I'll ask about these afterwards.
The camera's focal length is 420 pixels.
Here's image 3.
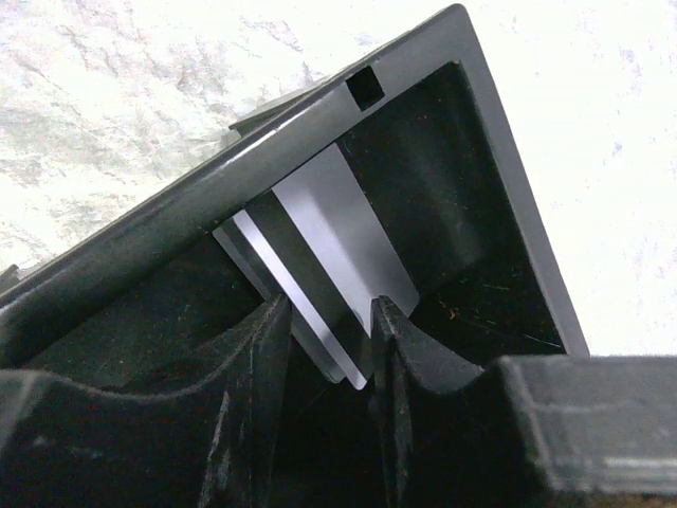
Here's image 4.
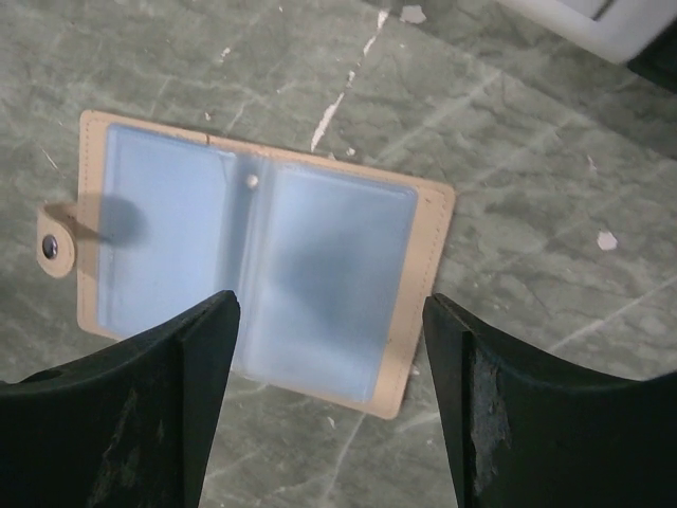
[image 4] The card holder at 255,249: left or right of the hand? left
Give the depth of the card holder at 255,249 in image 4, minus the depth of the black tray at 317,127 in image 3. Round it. 4 inches
